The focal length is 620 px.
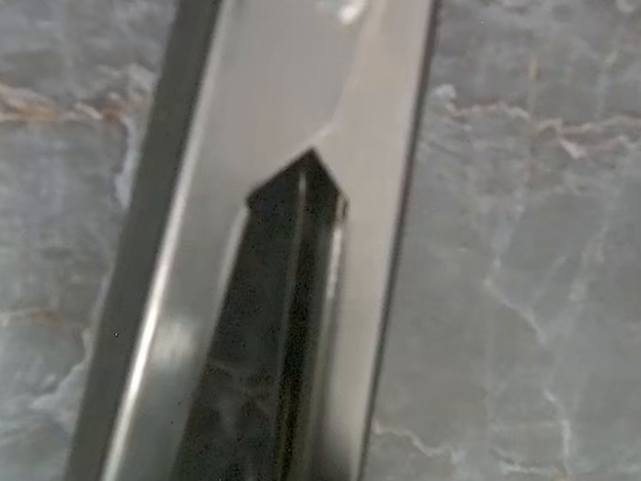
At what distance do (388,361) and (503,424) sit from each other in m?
0.026

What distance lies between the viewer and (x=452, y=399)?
0.102 meters

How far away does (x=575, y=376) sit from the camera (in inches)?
4.23

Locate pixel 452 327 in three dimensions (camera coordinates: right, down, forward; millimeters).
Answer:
(20, 12, 96)

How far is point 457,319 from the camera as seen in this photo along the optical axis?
96 mm

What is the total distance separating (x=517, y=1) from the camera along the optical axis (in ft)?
0.253

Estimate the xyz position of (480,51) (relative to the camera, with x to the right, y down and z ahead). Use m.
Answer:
(0.020, -0.023, 0.078)

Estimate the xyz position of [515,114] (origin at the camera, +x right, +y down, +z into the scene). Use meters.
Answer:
(0.026, -0.016, 0.084)

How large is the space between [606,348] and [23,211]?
0.091 metres

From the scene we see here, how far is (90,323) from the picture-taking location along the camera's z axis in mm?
80

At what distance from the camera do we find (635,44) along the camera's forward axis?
0.276 feet

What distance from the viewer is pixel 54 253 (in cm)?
7.4

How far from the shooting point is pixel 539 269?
9.6cm

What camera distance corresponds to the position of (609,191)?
0.306 feet
